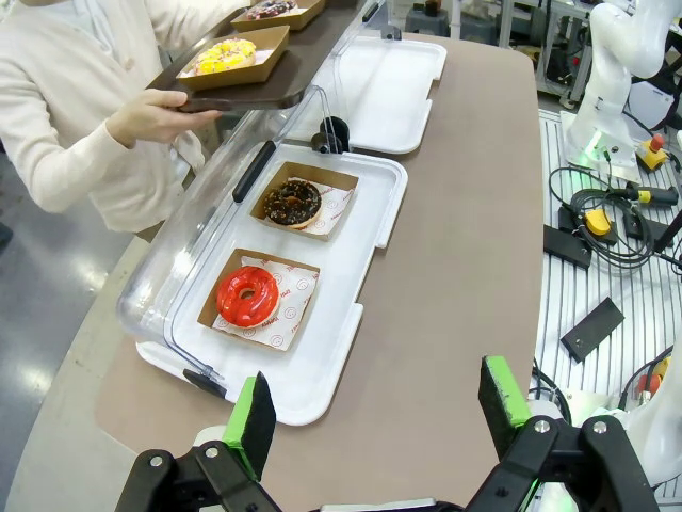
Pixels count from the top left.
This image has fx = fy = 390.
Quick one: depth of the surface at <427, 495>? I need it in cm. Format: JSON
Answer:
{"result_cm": 40.0}
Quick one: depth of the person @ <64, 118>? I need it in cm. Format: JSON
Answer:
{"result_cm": 51.3}
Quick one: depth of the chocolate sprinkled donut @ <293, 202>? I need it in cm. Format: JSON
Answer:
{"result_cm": 61.6}
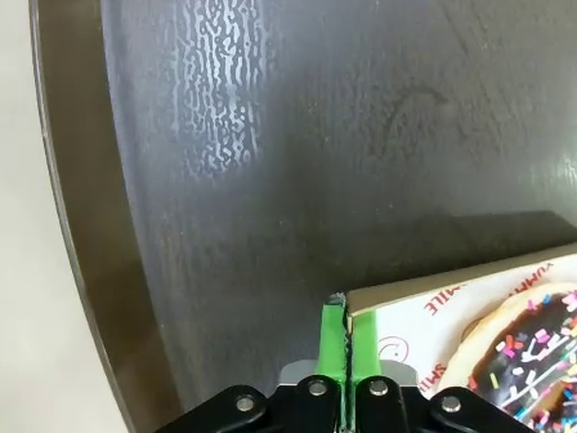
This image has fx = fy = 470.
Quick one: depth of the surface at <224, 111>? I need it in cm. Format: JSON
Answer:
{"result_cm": 35.9}
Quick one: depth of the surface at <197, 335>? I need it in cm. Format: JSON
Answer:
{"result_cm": 40.9}
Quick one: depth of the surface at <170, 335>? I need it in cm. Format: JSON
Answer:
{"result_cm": 40.7}
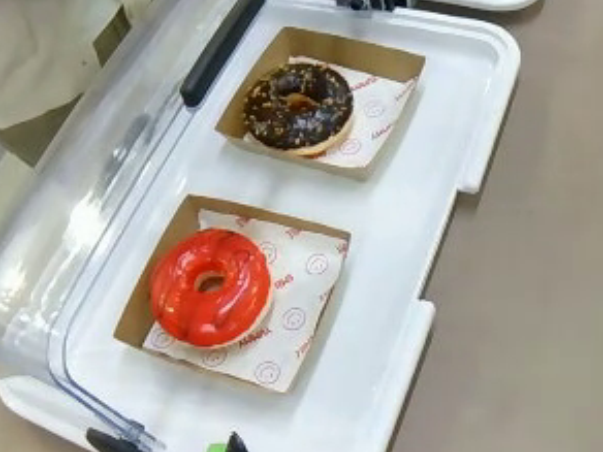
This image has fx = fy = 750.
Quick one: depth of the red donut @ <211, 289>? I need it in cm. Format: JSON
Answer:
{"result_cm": 54.3}
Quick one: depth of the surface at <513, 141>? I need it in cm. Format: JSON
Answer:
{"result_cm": 59.8}
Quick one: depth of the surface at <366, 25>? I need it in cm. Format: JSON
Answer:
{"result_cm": 66.6}
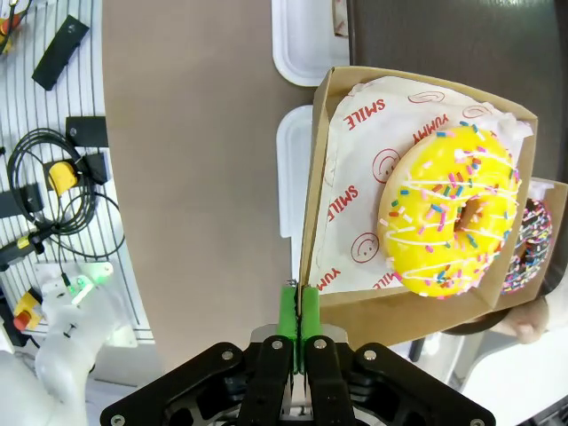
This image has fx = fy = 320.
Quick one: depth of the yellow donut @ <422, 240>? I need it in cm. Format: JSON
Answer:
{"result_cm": 13.6}
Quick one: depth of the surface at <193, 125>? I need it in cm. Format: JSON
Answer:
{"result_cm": 41.2}
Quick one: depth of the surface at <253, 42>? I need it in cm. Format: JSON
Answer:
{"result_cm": 38.0}
